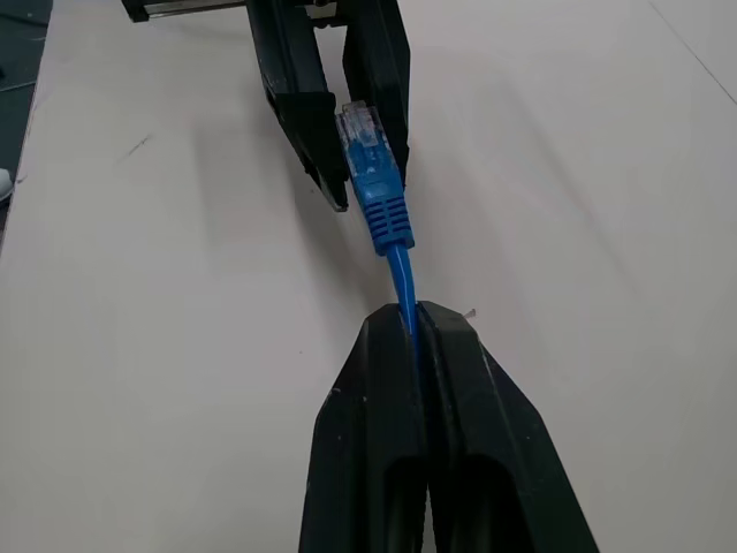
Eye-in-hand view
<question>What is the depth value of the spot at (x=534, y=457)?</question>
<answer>60 mm</answer>
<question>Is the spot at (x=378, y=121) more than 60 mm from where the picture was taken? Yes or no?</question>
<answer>yes</answer>
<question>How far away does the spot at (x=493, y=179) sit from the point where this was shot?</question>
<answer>211 mm</answer>
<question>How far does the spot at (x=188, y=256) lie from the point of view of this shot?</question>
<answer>171 mm</answer>
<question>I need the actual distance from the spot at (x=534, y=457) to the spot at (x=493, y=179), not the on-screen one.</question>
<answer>170 mm</answer>
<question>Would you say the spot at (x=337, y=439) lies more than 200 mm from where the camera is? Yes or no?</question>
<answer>no</answer>
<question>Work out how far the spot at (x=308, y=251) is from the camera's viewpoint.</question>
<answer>179 mm</answer>
